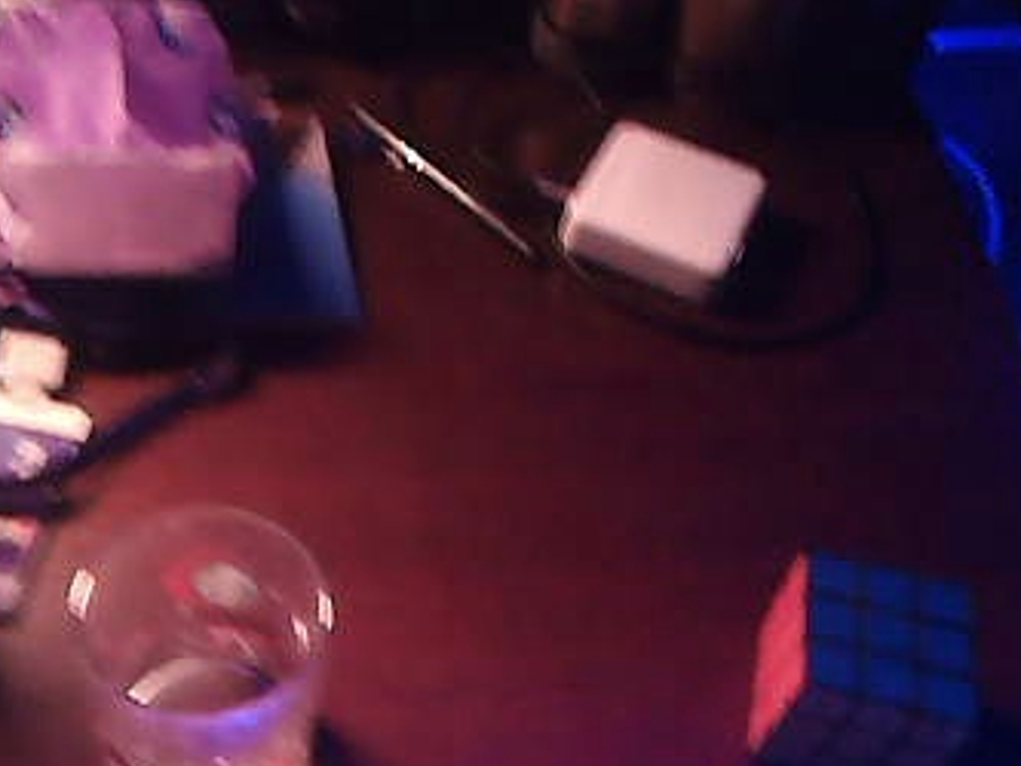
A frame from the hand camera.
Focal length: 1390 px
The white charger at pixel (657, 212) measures 3.2in across.
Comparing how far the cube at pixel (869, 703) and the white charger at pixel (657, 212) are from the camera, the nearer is the cube.
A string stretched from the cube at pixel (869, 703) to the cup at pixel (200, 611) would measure 9.0in.
